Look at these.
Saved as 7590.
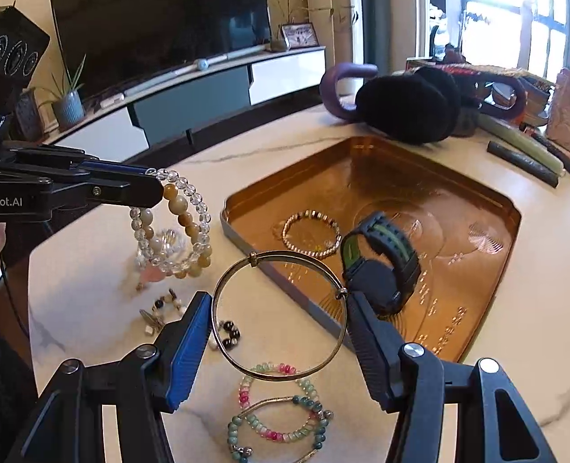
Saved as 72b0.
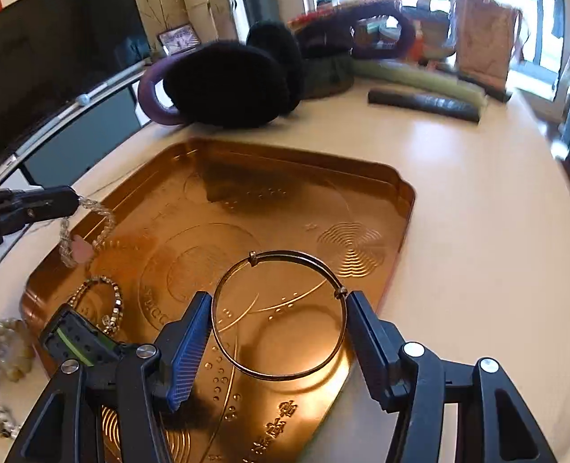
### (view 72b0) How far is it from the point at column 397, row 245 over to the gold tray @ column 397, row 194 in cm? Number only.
4

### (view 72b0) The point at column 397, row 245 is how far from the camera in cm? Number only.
16

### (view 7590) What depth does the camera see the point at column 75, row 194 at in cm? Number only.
10

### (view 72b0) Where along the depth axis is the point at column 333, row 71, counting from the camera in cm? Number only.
32

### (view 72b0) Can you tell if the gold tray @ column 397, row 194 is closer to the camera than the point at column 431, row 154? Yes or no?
yes

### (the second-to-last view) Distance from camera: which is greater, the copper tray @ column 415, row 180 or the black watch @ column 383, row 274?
copper tray

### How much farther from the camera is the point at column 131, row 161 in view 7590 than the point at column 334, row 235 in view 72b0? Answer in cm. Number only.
88

